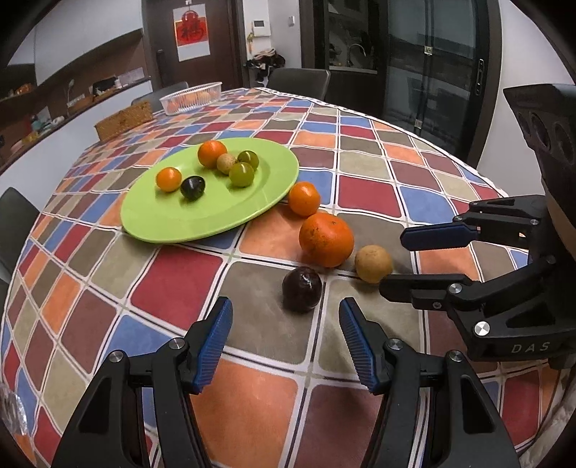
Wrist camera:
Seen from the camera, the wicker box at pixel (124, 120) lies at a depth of 59.9 cm.
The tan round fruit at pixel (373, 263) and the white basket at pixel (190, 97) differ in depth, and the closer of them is the tan round fruit.
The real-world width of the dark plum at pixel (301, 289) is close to 2.5 cm.
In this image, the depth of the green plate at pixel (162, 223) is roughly 19.2 cm.
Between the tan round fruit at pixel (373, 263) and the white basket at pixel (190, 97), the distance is 83.2 cm.
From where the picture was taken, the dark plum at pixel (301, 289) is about 13.3 cm away.
